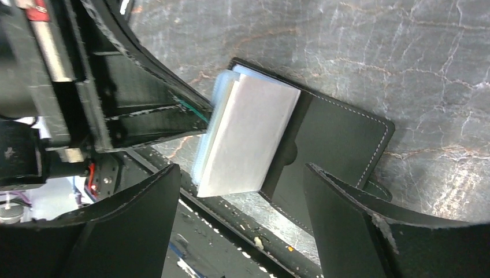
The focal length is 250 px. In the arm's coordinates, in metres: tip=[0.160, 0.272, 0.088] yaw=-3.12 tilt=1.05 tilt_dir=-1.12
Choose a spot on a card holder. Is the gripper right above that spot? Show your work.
Card holder: at (336, 137)
Spot straight below the gripper: (291, 162)
Gap right in the image ≈ 0.035 m
Gap up in the image ≈ 0.020 m
Image right, in the arm's axes = (cos(yaw), sin(yaw)) = (cos(-3.12), sin(-3.12)) = (-1.000, -0.022)
Image up, in the arm's axes = (-sin(yaw), cos(yaw)) = (0.022, -1.000)
Move = gap right × image right + gap up × image up = 0.035 × (-1.000, -0.022) + 0.020 × (0.022, -1.000) = (-0.035, -0.021) m
Goal = tip + move = (0.160, 0.272) + (-0.035, -0.021) = (0.125, 0.251) m
Length of the move = √((-0.035)² + (-0.021)²) = 0.041 m
Lined up (within 0.02 m)? 0.041 ≥ 0.02, so no
